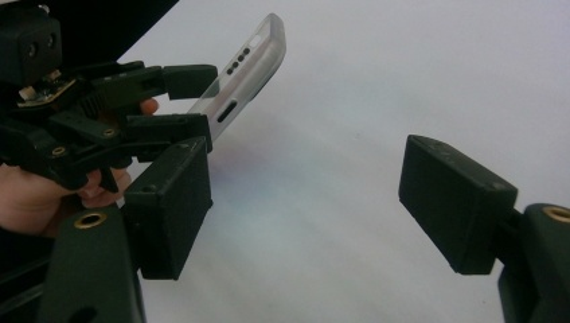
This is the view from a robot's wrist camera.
What is the depth value of the case located at (248, 74), in cm? Tell me briefly.
14.8 cm or so.
Find the distance between the spot at pixel (120, 98) and the camera. Report lengths in cm. Tell me briefly.
Roughly 20.3 cm.
How much distance separates the camera from the spot at pixel (342, 176), in cm? Tell me briefly.
Around 22.9 cm.
Do you think the spot at pixel (230, 187) or the spot at pixel (143, 250) is closer to the camera? Answer in a sentence.
That would be the spot at pixel (143, 250).
how far away is the spot at pixel (15, 225) from the camera in this shot
Report lengths in cm. Tell me briefly.
About 18.0 cm from the camera.
Are the camera and the spot at pixel (367, 176) separated by more than 10 cm?
Yes
Along the viewing direction, how far away is the spot at pixel (457, 125), in cm? Tell me briefly.
Roughly 21.5 cm from the viewpoint.
